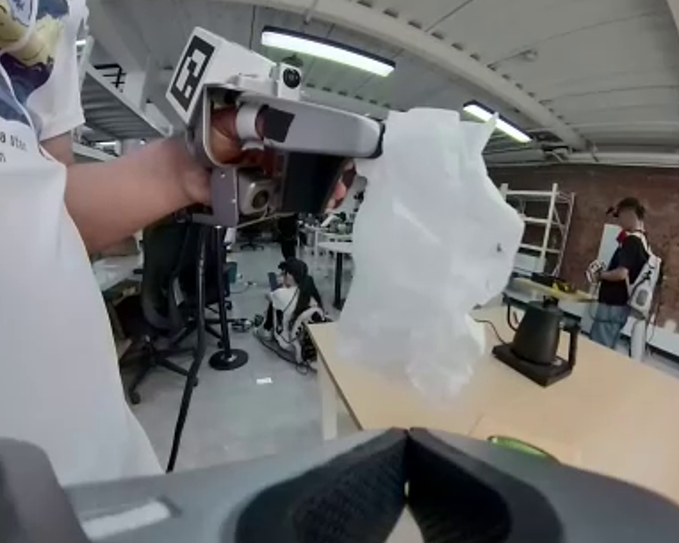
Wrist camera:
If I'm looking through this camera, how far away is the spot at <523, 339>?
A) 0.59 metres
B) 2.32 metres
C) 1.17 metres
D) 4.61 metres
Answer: A
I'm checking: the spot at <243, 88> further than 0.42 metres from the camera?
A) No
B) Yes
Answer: A
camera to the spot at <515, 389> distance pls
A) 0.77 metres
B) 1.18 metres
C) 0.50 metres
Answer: C
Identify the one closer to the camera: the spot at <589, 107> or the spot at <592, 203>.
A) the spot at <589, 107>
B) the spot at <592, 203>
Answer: A
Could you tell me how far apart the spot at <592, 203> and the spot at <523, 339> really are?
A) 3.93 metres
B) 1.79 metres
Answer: A
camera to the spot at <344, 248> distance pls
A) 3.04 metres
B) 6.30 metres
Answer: A
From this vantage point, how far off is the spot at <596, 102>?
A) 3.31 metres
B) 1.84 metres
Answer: B
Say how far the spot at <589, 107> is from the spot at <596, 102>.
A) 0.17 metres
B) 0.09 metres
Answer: A
